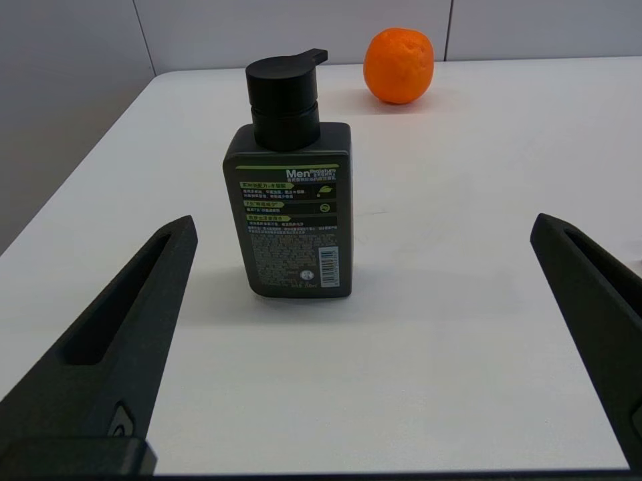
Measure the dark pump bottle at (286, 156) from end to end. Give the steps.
Real size ≈ 13.7 cm
Edge pixels: (285, 56), (289, 296)
Size in the image = √((289 - 285)² + (296 - 56)²) = 240 px
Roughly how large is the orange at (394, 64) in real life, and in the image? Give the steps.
Real size ≈ 7.3 cm
Edge pixels: (364, 60), (433, 71)
Size in the image = √((433 - 364)² + (71 - 60)²) = 70 px
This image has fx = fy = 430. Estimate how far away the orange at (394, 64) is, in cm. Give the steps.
Distance = focal length · real size / size in the image = 430 · 7.3 / 70 = 44.8 cm
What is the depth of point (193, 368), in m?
0.24
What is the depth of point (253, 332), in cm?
25.4
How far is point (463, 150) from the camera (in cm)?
40.5
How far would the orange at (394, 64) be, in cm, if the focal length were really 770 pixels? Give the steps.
Distance = focal length · real size / size in the image = 770 · 7.3 / 70 = 80.3 cm
